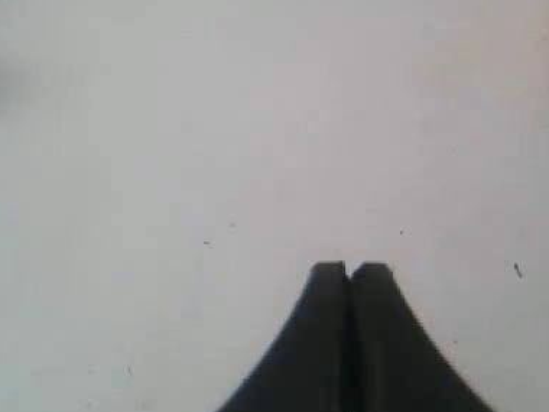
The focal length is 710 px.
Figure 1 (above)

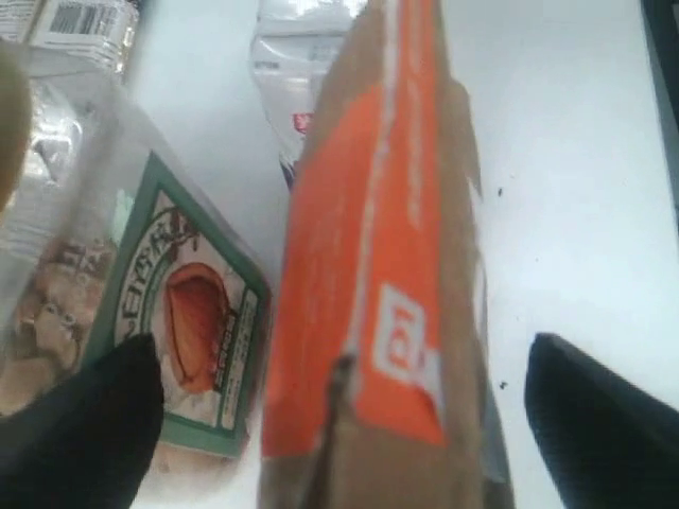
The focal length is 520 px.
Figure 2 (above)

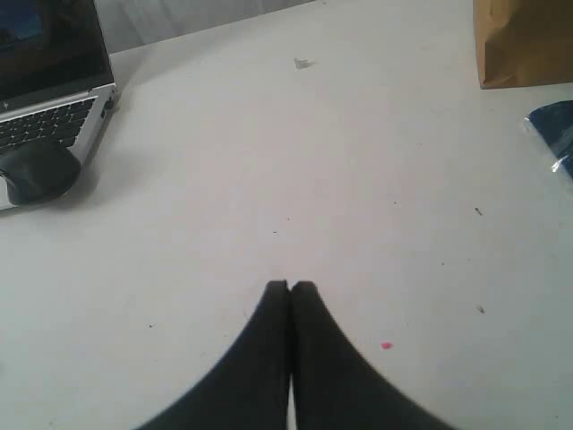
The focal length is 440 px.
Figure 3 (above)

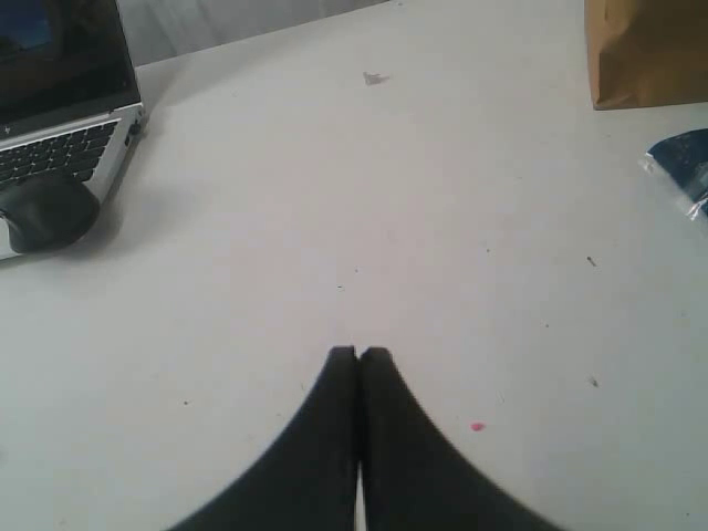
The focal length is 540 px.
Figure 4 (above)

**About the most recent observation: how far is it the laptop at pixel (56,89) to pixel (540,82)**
About 0.371 metres.

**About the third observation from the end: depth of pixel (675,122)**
I'd estimate 0.238 metres.

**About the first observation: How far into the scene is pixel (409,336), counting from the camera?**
Depth: 0.092 metres.

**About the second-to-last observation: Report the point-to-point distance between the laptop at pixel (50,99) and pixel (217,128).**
That's roughly 0.184 metres.

